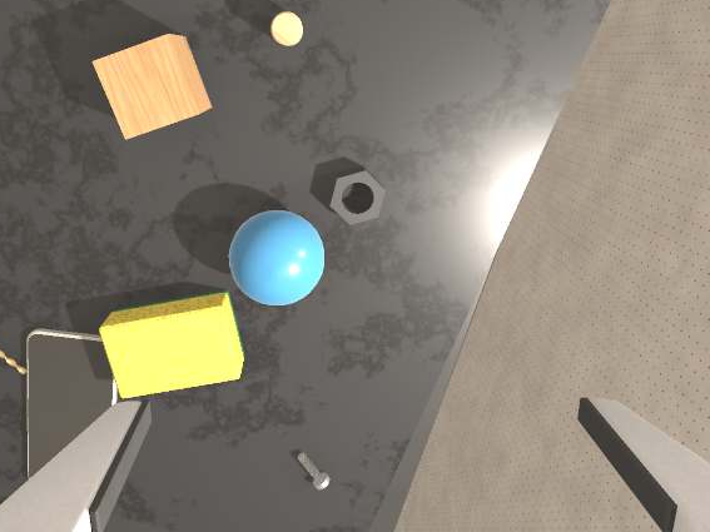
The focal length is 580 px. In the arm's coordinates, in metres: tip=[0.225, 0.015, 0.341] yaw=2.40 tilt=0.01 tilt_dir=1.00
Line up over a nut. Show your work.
Nut: pixel (362, 210)
Spot straight below the gripper: (321, 141)
Error right in the picture: about 0.032 m
Error up in the picture: about -0.052 m
Picture right, in the arm's axes = (cos(yaw), sin(yaw)) = (cos(2.40), sin(2.40)) = (-0.737, 0.675)
Picture up, in the arm's axes = (-sin(yaw), cos(yaw)) = (-0.675, -0.737)
Move = error right * picture right + error up * picture up = 0.032 * (-0.737, 0.675) + (-0.052) * (-0.675, -0.737) = (0.012, 0.060) m
Target = tip + move = (0.225, 0.015) + (0.012, 0.060) = (0.237, 0.075) m
Distance to move = sqrt(0.012^2 + 0.060^2) = 0.061 m
Lined up already (within 0.02 m)? 0.061 >= 0.02, so no
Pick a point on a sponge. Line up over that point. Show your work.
Sponge: pixel (173, 343)
Spot straight below the gripper: (321, 141)
Error right in the picture: about -0.119 m
Error up in the picture: about -0.154 m
Picture right, in the arm's axes = (cos(yaw), sin(yaw)) = (cos(2.40), sin(2.40)) = (-0.737, 0.675)
Picture up, in the arm's axes = (-sin(yaw), cos(yaw)) = (-0.675, -0.737)
Move = error right * picture right + error up * picture up = -0.119 * (-0.737, 0.675) + (-0.154) * (-0.675, -0.737) = (0.192, 0.033) m
Target = tip + move = (0.225, 0.015) + (0.192, 0.033) = (0.417, 0.048) m
Distance to move = sqrt(0.192^2 + 0.033^2) = 0.195 m
Lined up already (within 0.02 m)? 0.195 >= 0.02, so no
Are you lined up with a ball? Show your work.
Ball: pixel (277, 258)
Spot straight below the gripper: (321, 141)
Error right in the picture: about -0.033 m
Error up in the picture: about -0.071 m
Picture right, in the arm's axes = (cos(yaw), sin(yaw)) = (cos(2.40), sin(2.40)) = (-0.737, 0.675)
Picture up, in the arm's axes = (-sin(yaw), cos(yaw)) = (-0.675, -0.737)
Move = error right * picture right + error up * picture up = -0.033 * (-0.737, 0.675) + (-0.071) * (-0.675, -0.737) = (0.072, 0.030) m
Target = tip + move = (0.225, 0.015) + (0.072, 0.030) = (0.297, 0.045) m
Distance to move = sqrt(0.072^2 + 0.030^2) = 0.078 m
Lined up (within 0.02 m)? 0.078 >= 0.02, so no
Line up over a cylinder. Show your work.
Cylinder: pixel (287, 29)
Spot straight below the gripper: (321, 141)
Error right in the picture: about -0.023 m
Error up in the picture: about 0.082 m
Picture right, in the arm's axes = (cos(yaw), sin(yaw)) = (cos(2.40), sin(2.40)) = (-0.737, 0.675)
Picture up, in the arm's axes = (-sin(yaw), cos(yaw)) = (-0.675, -0.737)
Move = error right * picture right + error up * picture up = -0.023 * (-0.737, 0.675) + 0.082 * (-0.675, -0.737) = (-0.038, -0.076) m
Target = tip + move = (0.225, 0.015) + (-0.038, -0.076) = (0.187, -0.061) m
Distance to move = sqrt((-0.038)^2 + (-0.076)^2) = 0.085 m
Lined up already (within 0.02 m)? 0.085 >= 0.02, so no
